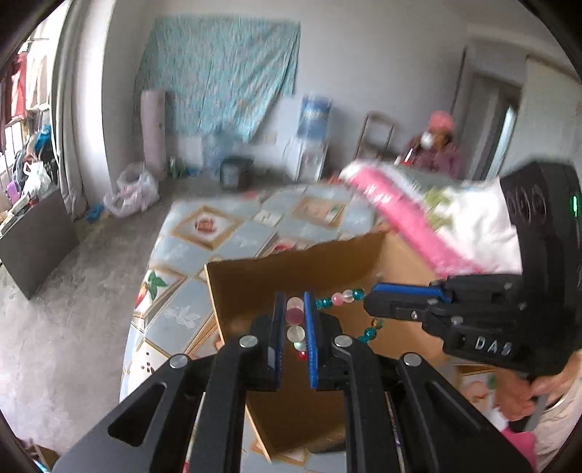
Q: At which pixel can you see an open cardboard box, and how far away, in cm? Write skip for anything that's not in the picture.
A: (255, 287), 31.8cm
Q: Give me the depth of the patterned blue cloth at (204, 226). [cm]
Write skip for anything that's not in the picture.
A: The patterned blue cloth at (204, 226) is at a depth of 48.3cm.
